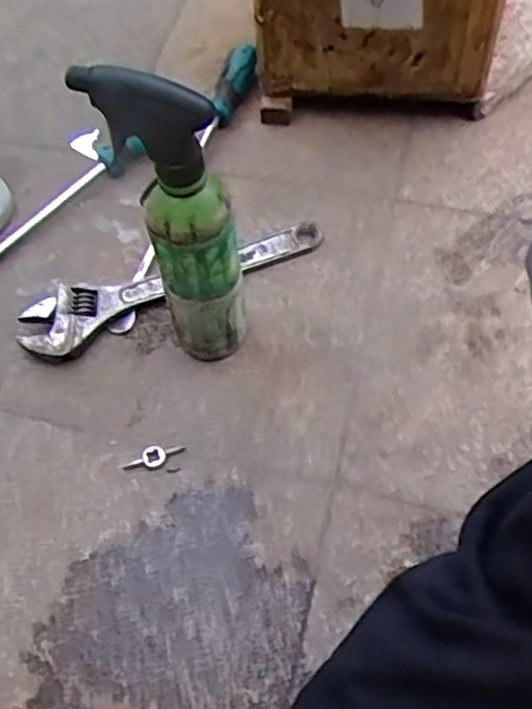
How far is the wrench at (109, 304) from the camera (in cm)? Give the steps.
Opposite edges: (27, 352), (317, 223)
True span parallel to the image plane ≈ 28.8 cm
Apparent span = √((317 − 27)² + (352 − 223)²) = 317 px
Focal length ≈ 720 px
Distance = focal length × true span / apparent span = 720 × 28.8 / 317 = 65.4 cm
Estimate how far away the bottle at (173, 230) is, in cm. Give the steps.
Opposite edges: (107, 64), (233, 354)
True span parallel to the image plane ≈ 23.0 cm
Apparent span = √((233 − 107)² + (354 − 64)²) = 316 px
Distance = focal length × true span / apparent span = 720 × 23.0 / 316 = 52.4 cm
